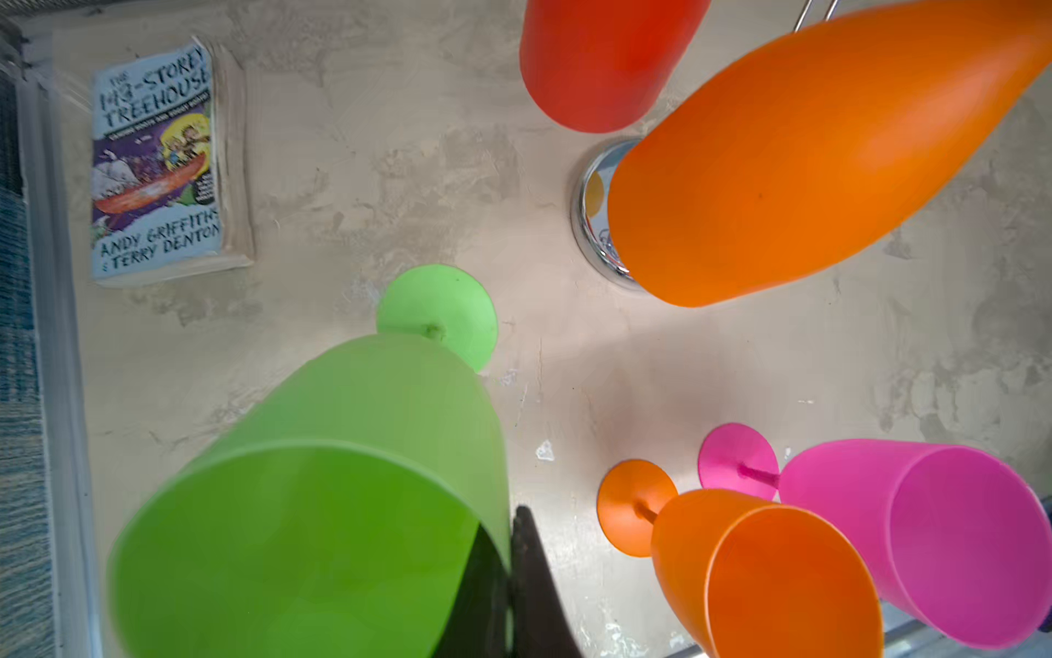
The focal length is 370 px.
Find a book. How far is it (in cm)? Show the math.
Position in the image: (170, 197)
Edges: (161, 54), (173, 277)
Apparent span = √((173 − 161)² + (277 − 54)²) = 223 px
True span ≈ 20.1 cm
Depth = focal length × true span / apparent span = 370 × 20.1 / 223 = 33.3 cm
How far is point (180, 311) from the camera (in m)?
0.33
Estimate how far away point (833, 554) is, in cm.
17.9
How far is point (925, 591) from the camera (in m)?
0.19
